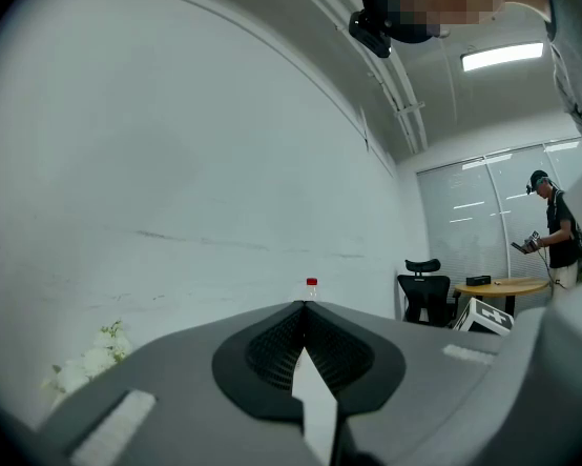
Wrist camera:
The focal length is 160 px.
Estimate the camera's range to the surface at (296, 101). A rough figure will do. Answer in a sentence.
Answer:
The surface at (296, 101) is at a depth of 64 centimeters.
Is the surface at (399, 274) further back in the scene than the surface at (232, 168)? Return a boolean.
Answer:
true
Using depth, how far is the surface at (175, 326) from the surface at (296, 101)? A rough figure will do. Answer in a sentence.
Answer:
As the crow flies, the surface at (175, 326) to the surface at (296, 101) is 97 centimeters.
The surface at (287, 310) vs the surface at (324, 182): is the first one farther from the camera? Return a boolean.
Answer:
false
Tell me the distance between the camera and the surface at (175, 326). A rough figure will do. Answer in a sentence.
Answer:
The distance from the camera to the surface at (175, 326) is 28 centimeters.
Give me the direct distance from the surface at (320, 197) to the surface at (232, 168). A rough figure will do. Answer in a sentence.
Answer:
The surface at (320, 197) and the surface at (232, 168) sit about 39 centimeters from each other.
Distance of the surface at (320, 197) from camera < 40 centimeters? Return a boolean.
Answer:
false
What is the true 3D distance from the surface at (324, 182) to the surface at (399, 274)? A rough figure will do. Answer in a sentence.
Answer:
Measured in 3D, the distance from the surface at (324, 182) to the surface at (399, 274) is 143 centimeters.
